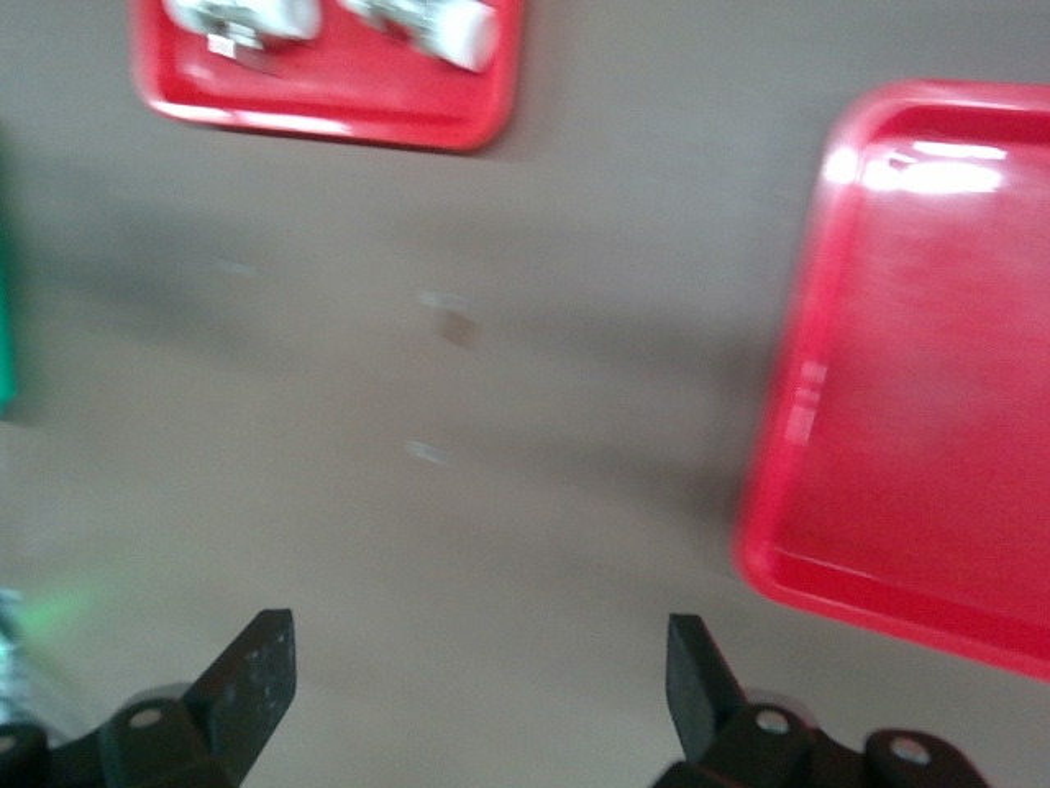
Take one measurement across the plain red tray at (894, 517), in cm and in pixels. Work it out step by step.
True size ≈ 34.0 cm
Edge pixels: (893, 86), (893, 634)
Size in pixels = 634 − 86 = 548 px
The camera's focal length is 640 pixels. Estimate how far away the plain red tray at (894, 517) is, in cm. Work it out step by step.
Depth = focal length × true size ÷ size in pixels = 640 × 34.0 ÷ 548 = 39.7 cm
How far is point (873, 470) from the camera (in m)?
0.42
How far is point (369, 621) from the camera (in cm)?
61.7
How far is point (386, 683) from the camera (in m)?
0.63
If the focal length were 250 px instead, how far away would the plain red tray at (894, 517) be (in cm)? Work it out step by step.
Depth = focal length × true size ÷ size in pixels = 250 × 34.0 ÷ 548 = 15.5 cm
